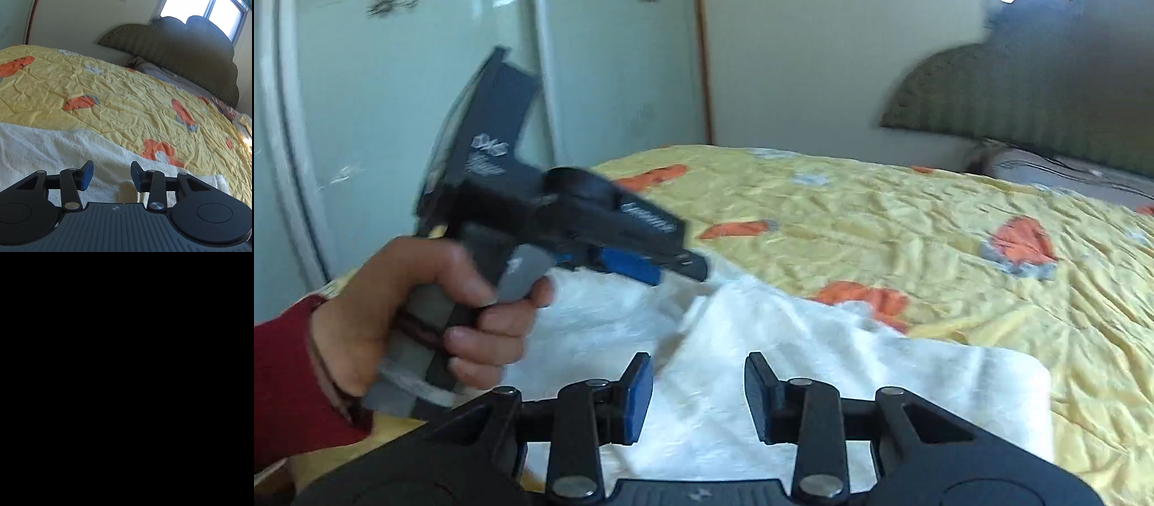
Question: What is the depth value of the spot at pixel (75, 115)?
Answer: Approximately 26.9 centimeters

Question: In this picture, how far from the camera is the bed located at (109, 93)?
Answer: Approximately 39.0 centimeters

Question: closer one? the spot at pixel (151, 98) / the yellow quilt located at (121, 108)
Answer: The yellow quilt located at (121, 108)

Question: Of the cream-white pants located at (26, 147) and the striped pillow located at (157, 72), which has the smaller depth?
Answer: The cream-white pants

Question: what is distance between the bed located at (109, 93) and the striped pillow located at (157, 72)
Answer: Approximately 76.7 centimeters

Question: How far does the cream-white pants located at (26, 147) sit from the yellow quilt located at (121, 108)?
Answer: Approximately 23.6 centimeters

